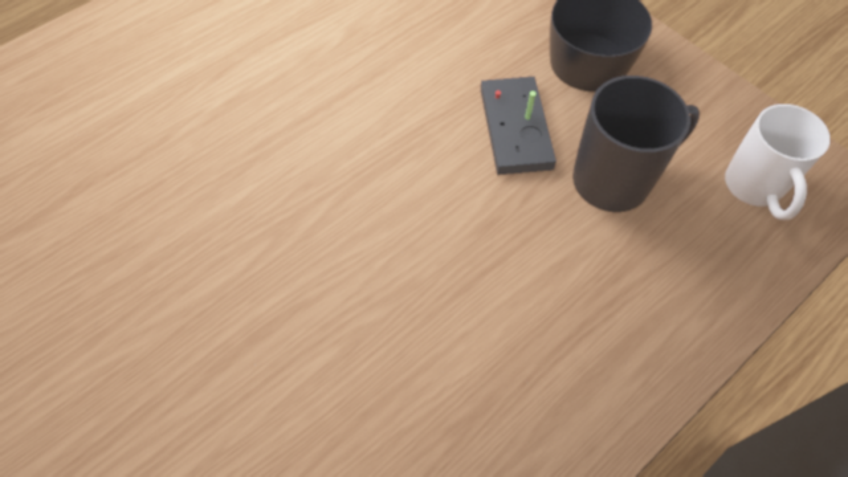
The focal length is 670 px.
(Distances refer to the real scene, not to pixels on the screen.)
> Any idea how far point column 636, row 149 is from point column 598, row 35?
approximately 30 cm
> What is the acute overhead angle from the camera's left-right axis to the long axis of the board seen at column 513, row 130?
approximately 84°
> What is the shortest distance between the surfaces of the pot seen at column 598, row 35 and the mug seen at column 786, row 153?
approximately 16 cm
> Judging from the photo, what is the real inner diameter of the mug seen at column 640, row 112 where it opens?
approximately 9 cm
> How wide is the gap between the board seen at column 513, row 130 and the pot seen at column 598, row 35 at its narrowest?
approximately 3 cm
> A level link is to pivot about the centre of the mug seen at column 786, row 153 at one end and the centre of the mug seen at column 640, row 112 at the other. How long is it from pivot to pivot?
approximately 17 cm
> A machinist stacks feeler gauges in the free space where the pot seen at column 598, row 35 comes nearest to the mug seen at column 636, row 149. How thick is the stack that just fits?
approximately 7 cm
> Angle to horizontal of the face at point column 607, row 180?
approximately 88°
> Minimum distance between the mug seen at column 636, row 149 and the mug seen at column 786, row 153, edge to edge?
approximately 5 cm
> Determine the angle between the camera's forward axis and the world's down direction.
approximately 29°
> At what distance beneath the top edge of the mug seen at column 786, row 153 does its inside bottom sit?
approximately 9 cm
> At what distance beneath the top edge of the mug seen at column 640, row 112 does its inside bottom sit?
approximately 11 cm
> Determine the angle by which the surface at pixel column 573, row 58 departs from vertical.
approximately 6°
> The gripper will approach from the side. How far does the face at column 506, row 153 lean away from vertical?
approximately 90°
